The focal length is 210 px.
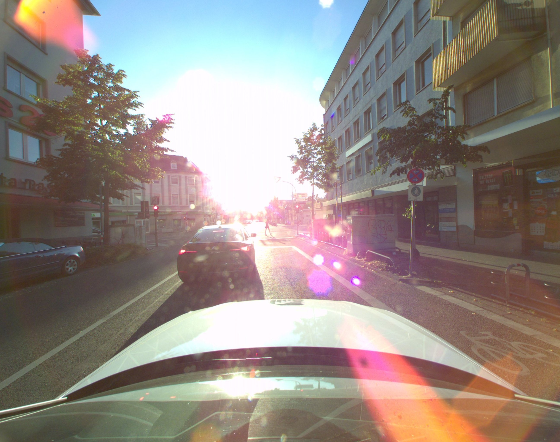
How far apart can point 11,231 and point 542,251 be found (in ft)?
68.2

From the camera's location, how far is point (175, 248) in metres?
14.0

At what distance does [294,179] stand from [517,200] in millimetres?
11919

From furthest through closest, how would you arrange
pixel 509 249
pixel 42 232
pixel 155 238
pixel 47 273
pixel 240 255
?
pixel 155 238 > pixel 42 232 > pixel 509 249 > pixel 47 273 > pixel 240 255

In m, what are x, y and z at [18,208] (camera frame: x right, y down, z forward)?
(-10.15, -0.44, 8.03)

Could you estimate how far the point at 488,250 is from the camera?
8.17 metres

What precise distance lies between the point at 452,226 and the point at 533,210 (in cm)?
285

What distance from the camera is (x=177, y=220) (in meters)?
43.4

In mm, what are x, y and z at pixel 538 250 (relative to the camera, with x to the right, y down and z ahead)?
(8196, 975, 6745)

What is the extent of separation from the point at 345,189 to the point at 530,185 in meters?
14.1

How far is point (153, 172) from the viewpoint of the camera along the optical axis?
413 inches

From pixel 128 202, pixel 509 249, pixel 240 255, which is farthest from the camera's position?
pixel 128 202

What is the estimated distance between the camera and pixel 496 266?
19.2 ft

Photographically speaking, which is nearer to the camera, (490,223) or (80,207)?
(490,223)

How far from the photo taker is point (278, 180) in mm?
21758

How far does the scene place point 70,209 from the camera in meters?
10.2

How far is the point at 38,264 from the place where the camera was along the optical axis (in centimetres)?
594

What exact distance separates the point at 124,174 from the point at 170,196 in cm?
3176

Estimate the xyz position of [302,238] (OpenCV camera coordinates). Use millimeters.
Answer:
(1503, 1502, 16976)

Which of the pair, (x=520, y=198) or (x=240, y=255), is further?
(x=520, y=198)

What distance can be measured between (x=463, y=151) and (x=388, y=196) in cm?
908

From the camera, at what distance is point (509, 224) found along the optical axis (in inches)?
310
